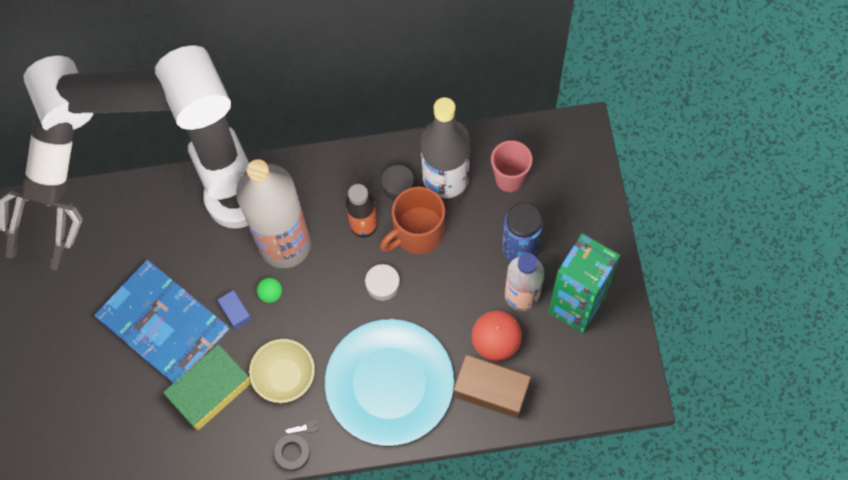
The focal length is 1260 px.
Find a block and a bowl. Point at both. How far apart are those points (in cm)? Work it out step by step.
Block: pixel (234, 309), depth ≈ 205.9 cm
Bowl: pixel (281, 370), depth ≈ 204.1 cm
Offset in the image plane ≈ 12.5 cm
Depth offset = 205.9 − 204.1 = 1.8 cm
Total distance = √(offset in the image plane² + depth offset²) = √(12.5² + 1.8²) = 12.6 cm
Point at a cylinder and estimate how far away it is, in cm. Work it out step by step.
Location: (382, 282)
Edges: (382, 265), (382, 299)
Size in pixels = 299 − 265 = 34 px
Physical size ≈ 5.7 cm
Depth = focal length × physical size / size in pixels = 1260 × 5.7 / 34 = 211.2 cm
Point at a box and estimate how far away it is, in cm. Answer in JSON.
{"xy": [583, 282], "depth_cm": 186.3}
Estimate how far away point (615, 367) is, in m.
2.034
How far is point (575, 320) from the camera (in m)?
2.020
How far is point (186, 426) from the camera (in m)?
2.017
